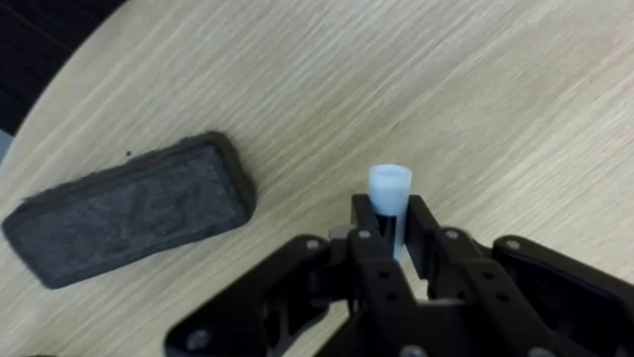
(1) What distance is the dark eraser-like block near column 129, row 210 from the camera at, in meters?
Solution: About 0.185 m
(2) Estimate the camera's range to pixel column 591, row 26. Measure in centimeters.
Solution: About 19.4 cm
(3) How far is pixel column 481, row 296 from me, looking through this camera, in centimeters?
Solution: About 9.0 cm
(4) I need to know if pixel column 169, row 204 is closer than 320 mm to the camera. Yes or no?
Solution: Yes
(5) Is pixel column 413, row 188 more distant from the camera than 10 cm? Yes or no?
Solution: Yes
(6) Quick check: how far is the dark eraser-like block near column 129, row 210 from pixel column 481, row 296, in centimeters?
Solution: About 16.7 cm
